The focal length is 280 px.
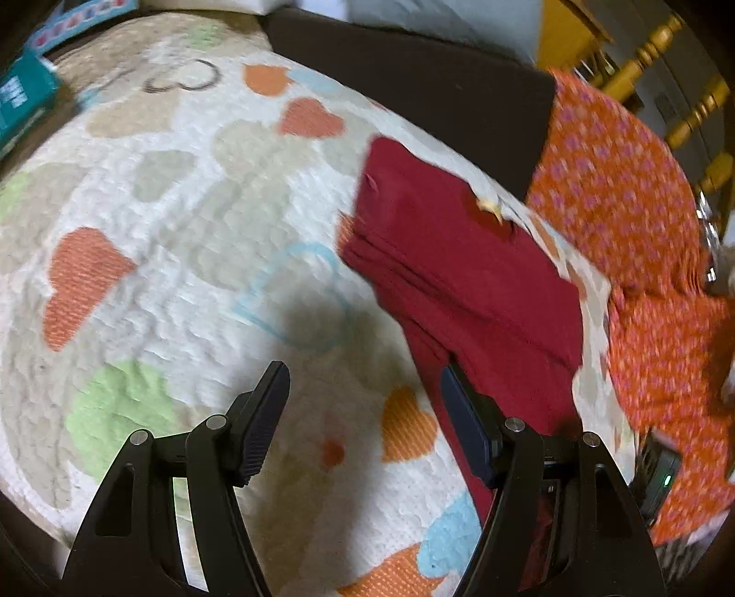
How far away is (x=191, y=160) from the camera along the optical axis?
8.05 inches

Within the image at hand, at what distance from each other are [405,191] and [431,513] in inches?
10.95

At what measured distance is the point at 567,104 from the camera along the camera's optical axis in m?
0.307

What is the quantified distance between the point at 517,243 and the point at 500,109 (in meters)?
0.259

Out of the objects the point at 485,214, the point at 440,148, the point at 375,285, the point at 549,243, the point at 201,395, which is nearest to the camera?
the point at 201,395

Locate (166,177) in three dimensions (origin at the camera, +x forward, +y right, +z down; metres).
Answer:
(0.187, -0.173, -0.110)

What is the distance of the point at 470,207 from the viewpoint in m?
0.348

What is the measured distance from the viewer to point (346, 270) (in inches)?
9.57

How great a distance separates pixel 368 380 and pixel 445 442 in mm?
86

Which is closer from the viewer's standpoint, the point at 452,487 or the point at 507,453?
the point at 507,453

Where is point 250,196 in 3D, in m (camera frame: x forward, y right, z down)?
(0.225, -0.100, -0.093)

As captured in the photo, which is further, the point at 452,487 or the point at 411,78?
the point at 411,78

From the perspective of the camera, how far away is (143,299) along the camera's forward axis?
0.148m

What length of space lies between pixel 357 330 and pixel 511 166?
473 mm

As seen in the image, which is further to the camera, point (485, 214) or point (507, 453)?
point (485, 214)

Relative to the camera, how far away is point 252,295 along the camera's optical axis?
0.642ft

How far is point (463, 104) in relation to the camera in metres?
0.391

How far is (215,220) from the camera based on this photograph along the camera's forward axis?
0.662 ft

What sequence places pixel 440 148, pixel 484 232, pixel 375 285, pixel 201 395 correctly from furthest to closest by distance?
pixel 440 148
pixel 484 232
pixel 375 285
pixel 201 395

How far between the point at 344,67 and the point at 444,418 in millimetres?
552

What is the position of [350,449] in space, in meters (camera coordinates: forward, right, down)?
(0.176, -0.009, 0.102)

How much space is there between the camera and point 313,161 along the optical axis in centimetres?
27.4

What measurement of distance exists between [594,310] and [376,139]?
1.802 ft
